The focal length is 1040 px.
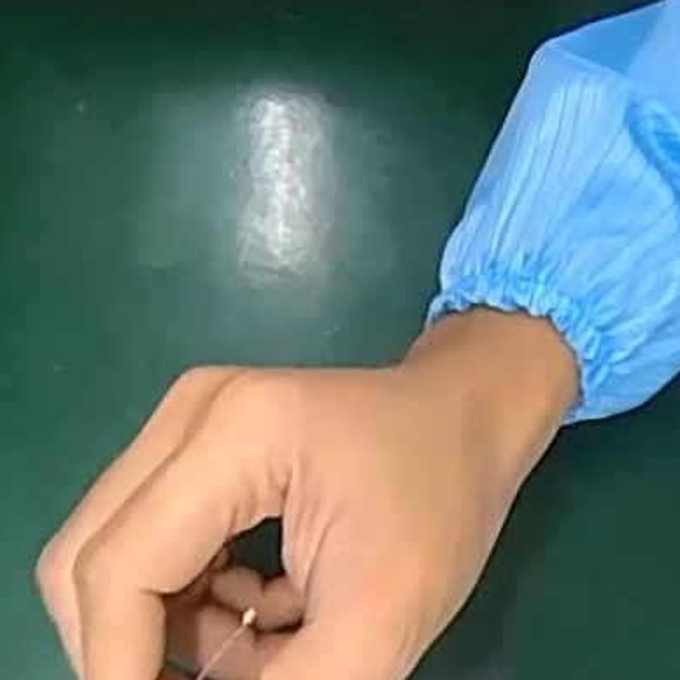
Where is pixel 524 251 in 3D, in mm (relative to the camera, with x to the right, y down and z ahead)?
(52, -26, 294)

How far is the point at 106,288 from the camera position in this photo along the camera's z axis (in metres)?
0.372

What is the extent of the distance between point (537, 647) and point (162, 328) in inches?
6.22

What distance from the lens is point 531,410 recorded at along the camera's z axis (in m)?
0.276

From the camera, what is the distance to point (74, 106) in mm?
398

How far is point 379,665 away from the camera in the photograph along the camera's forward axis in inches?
9.06

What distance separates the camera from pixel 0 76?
15.84 inches

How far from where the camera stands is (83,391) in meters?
0.358

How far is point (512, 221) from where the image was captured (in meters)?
0.301

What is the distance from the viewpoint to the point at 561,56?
32.3 centimetres

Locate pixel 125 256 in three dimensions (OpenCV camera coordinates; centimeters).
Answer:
(-7.9, -3.1, 37.6)

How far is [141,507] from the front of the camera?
0.719 feet

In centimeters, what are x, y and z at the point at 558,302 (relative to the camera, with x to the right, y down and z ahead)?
(5.9, -1.1, 28.5)
